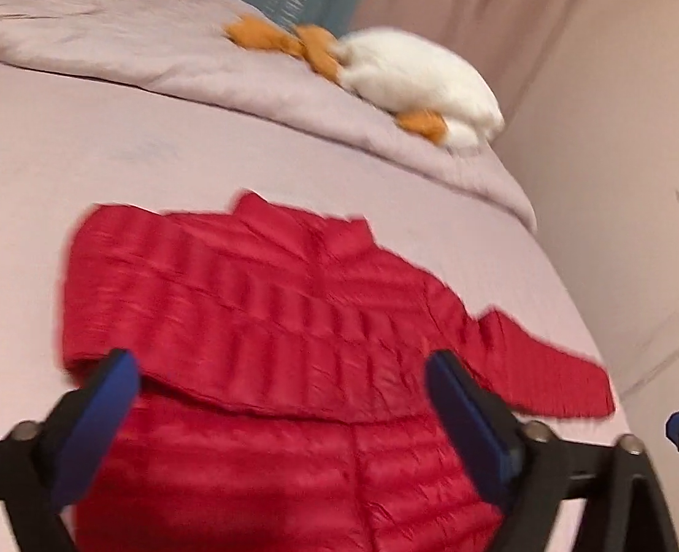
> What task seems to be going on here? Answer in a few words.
Folding a jacket.
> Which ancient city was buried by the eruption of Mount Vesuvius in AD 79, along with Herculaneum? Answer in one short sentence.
The city of Pompeii was buried by that eruption.
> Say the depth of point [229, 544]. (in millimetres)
203 millimeters
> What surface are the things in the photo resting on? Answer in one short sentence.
They are resting on a bed with pale pink bedding.
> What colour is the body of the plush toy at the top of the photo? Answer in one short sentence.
The plush toy's body is white.
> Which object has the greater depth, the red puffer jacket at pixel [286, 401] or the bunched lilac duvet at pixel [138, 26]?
the bunched lilac duvet
